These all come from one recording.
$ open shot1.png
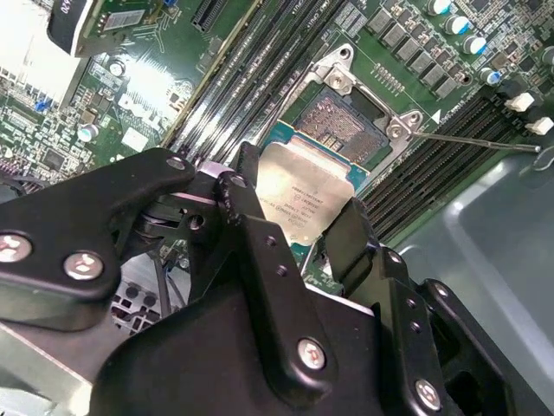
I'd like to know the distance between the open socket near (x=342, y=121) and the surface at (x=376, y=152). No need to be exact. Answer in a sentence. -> It's about 31 millimetres.
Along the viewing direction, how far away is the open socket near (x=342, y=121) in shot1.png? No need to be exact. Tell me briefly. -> Maybe 200 millimetres.
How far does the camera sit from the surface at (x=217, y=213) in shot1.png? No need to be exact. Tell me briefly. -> Depth: 106 millimetres.
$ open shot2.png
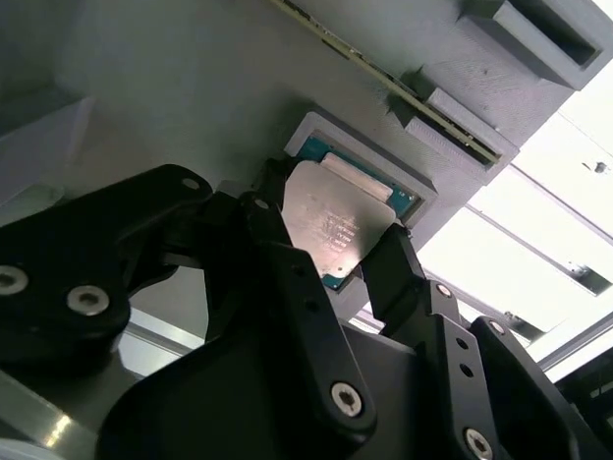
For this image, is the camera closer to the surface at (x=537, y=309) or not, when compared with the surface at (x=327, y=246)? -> no
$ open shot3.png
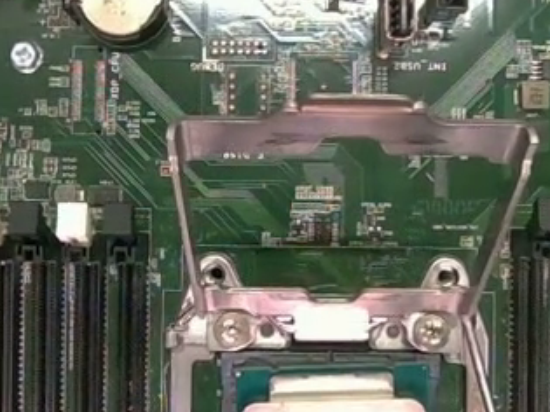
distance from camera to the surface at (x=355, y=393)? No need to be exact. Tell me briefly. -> Roughly 159 millimetres from the viewpoint.
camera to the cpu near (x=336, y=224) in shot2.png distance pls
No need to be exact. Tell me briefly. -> Somewhere near 145 millimetres.
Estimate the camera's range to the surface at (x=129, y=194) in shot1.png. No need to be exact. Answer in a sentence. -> That's 82 millimetres.
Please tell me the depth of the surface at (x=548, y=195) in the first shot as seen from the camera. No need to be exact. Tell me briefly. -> 181 millimetres, roughly.
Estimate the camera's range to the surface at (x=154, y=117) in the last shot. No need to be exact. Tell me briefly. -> About 170 millimetres.
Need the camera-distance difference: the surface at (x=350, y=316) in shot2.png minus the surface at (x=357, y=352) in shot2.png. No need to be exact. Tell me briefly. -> 108 millimetres.
